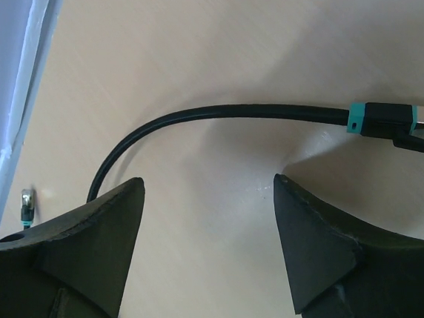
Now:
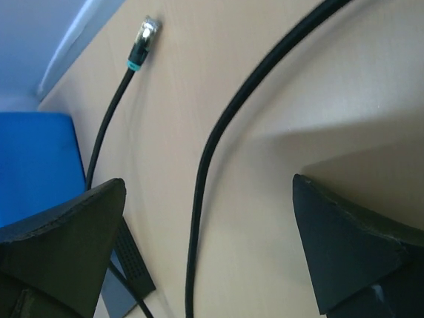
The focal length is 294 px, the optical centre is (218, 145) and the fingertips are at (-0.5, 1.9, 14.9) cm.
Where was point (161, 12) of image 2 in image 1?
[32, 182]
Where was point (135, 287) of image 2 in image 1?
out of view
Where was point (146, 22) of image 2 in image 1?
[23, 194]
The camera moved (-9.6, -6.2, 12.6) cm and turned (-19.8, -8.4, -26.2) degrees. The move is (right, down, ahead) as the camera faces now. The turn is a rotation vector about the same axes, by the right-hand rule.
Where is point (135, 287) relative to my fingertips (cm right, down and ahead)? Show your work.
Match in image 1: out of view, so can't triangulate
Estimated depth ≈ 33.1 cm
Right of the camera ≈ -9.5 cm
Down from the camera ≈ 16.1 cm
Offset = (right, down, depth) − fingertips = (-9.5, 16.1, 33.1) − (-0.5, 1.9, 14.9) = (-9.0, 14.2, 18.2) cm
Would closing now pinch that exact spot? no
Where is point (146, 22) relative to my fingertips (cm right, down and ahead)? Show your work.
Match in image 1: (23, 194)
Lens distortion: small
With the camera's turn undone = (23, 194) rotated by (19.8, 8.4, 26.2) degrees = (92, 15)
Disparity in x = 92 − 146 = -54 px
Pixels from centre = 92 − 218 = -126 px
Depth = (focal length × move right − pixels from centre × move ahead) / disparity = (294 × (-9.6) − (-126) × 12.6) / (-54) = (-2822.4 − (-1587.6)) / (-54) = -1234.8 / (-54) = 22.9 cm
Right of the camera ≈ -5.7 cm
Down from the camera ≈ -9.7 cm
Offset = (right, down, depth) − fingertips = (-5.7, -9.7, 22.9) − (-0.5, 1.9, 14.9) = (-5.2, -11.6, 8.0) cm
Would closing now pinch that exact spot? no
